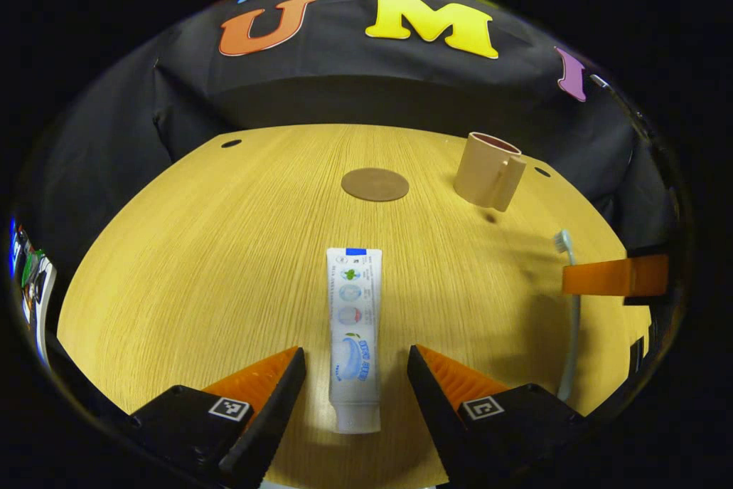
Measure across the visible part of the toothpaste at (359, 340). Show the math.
Real size: about 2.9 cm
Edges: (330, 340), (377, 340)
Apparent size = 377 - 330 = 47 px
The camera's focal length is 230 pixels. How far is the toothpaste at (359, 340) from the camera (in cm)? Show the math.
Depth = focal length * real size / apparent size = 230 * 2.9 / 47 = 14.2 cm
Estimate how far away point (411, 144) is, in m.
0.396
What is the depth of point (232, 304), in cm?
16.4
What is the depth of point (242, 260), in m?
0.194
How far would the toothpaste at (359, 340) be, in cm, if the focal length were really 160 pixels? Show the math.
Depth = focal length * real size / apparent size = 160 * 2.9 / 47 = 9.9 cm
